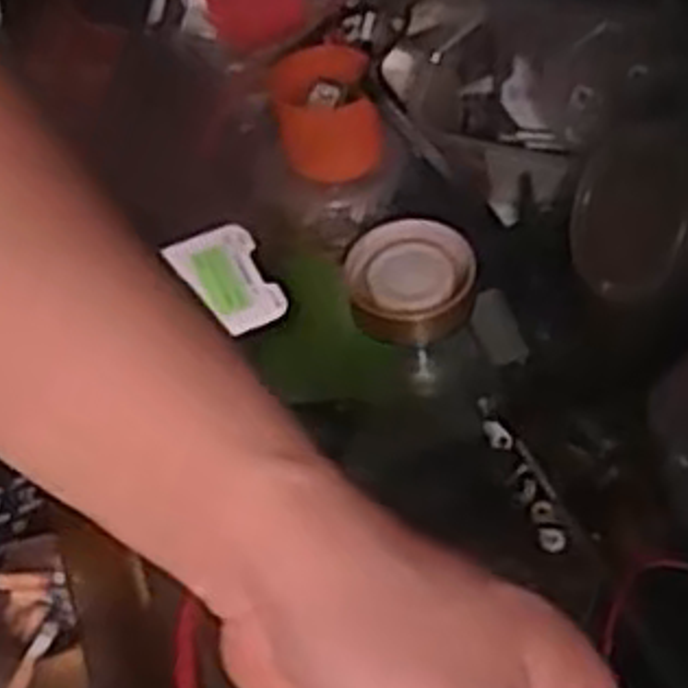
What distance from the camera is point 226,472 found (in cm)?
35.1

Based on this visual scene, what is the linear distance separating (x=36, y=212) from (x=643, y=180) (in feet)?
1.008

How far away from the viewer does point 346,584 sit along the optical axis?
0.338m

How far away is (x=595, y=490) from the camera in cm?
64.8

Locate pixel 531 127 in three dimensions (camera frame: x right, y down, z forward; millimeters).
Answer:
(91, -104, 639)

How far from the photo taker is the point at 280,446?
356mm

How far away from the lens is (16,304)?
1.206 ft

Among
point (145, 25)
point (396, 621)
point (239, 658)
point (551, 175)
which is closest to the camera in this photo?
point (396, 621)

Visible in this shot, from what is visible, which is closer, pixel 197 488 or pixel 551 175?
pixel 197 488

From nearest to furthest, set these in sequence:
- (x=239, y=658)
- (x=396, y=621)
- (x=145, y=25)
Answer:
1. (x=396, y=621)
2. (x=239, y=658)
3. (x=145, y=25)

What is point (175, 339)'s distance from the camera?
0.364m

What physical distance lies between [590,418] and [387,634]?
331 millimetres

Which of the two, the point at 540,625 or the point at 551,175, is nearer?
the point at 540,625

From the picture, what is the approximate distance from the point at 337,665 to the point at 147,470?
0.074m

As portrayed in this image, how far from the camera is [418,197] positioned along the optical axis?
678 millimetres

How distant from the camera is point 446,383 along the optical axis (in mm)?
673

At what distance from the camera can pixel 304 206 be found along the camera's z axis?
2.226 feet

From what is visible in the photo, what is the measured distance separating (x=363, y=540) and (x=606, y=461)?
32.1 centimetres

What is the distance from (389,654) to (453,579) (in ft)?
0.085

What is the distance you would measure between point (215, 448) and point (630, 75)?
0.358 m

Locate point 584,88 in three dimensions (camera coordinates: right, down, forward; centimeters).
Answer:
(11.6, -12.3, 63.5)

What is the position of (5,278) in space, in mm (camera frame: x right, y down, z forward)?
(-91, -17, 367)

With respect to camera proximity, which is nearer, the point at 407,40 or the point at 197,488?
the point at 197,488
